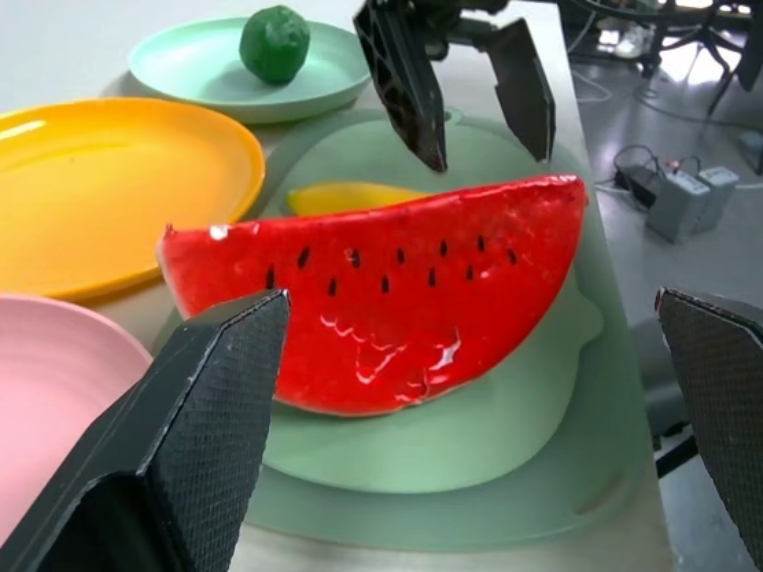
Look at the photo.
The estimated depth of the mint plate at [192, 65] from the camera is 45 cm.
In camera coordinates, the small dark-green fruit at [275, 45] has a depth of 41 cm.
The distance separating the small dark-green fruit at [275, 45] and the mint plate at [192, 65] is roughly 9 cm.
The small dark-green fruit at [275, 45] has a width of 5 cm.
